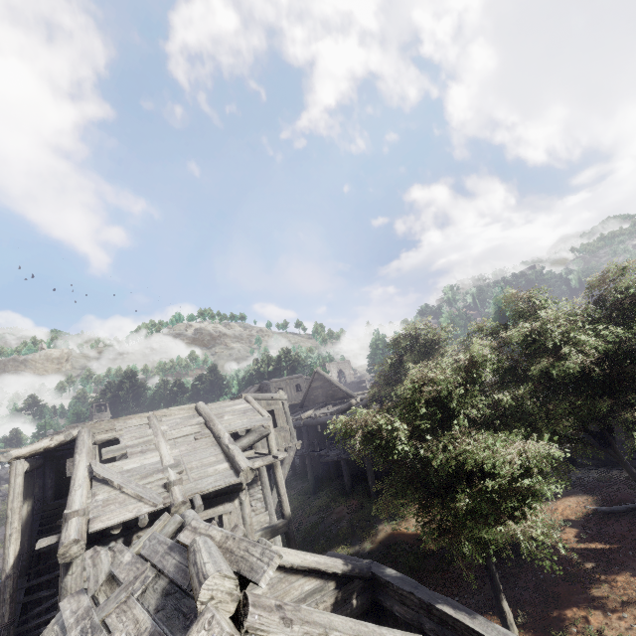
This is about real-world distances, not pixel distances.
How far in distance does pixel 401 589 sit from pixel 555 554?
6.76 m

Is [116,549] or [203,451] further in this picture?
[203,451]

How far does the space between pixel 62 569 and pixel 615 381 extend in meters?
16.4

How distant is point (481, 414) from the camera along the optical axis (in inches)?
368

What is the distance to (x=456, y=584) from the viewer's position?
37.5 feet

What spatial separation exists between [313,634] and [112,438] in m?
17.9

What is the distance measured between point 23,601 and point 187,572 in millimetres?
13606

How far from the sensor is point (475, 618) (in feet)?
20.4

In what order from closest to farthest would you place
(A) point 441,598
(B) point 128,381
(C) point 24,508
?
(A) point 441,598 → (C) point 24,508 → (B) point 128,381

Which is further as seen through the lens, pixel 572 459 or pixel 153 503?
pixel 572 459

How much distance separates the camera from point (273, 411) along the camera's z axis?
58.2ft

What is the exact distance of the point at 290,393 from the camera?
37.7 metres

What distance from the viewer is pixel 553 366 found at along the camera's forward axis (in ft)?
30.8

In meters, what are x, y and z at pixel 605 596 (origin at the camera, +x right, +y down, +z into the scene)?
(7.80, 7.55, 8.62)

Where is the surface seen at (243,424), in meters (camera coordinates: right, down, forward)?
(-3.30, 4.77, 14.20)

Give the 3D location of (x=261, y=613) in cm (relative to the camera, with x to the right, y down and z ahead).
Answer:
(-58, 304, 327)

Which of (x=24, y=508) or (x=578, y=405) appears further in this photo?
(x=24, y=508)

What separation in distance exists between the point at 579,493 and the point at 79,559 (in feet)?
58.4

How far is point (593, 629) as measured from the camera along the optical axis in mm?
8023

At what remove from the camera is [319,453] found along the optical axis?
2288 centimetres

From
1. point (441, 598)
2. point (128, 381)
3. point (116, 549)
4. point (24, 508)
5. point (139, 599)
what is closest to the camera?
point (139, 599)

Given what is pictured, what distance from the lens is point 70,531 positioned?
8.16 m

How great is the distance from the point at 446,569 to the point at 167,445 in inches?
467
